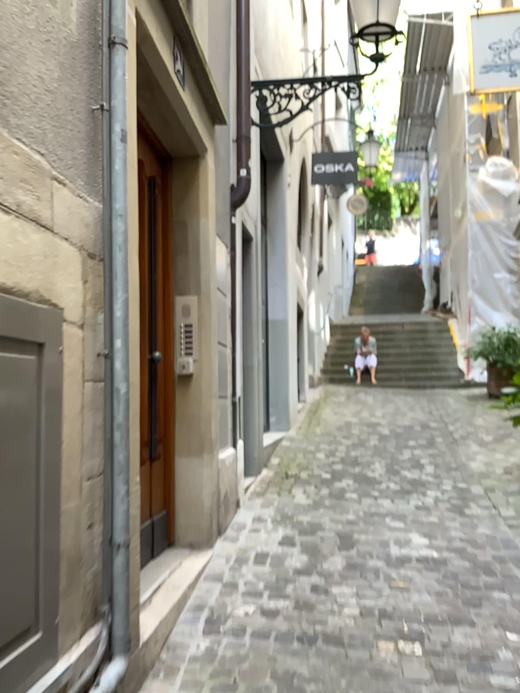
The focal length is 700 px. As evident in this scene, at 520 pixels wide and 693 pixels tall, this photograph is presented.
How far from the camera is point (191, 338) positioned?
372cm

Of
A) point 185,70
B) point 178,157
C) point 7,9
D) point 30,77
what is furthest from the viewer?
point 178,157

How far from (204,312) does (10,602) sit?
8.23ft

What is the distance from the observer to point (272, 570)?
11.2 feet

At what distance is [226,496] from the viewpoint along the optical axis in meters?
4.33

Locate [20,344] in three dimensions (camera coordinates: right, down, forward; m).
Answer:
(-0.53, 0.00, 1.55)

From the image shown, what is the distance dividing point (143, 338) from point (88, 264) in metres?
1.34

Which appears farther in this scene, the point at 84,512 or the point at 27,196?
the point at 84,512

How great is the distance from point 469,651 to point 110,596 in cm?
140

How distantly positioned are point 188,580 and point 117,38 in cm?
226

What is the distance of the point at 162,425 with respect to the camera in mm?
3475

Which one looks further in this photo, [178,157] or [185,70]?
[178,157]

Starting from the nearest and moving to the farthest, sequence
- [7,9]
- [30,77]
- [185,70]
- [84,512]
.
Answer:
[7,9], [30,77], [84,512], [185,70]

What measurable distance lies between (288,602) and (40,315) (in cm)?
192

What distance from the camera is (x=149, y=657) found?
8.10 ft

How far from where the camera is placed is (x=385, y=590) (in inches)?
125

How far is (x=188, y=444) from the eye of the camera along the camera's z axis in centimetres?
363

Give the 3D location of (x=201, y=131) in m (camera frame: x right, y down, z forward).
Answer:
(-0.30, -1.08, 3.57)

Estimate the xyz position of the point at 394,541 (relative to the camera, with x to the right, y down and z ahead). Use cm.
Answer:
(75, 109, 387)

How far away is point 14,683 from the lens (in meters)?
1.47

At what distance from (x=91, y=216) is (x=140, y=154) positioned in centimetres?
114

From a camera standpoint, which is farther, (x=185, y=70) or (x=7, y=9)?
(x=185, y=70)

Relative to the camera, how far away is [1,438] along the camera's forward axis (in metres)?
1.45
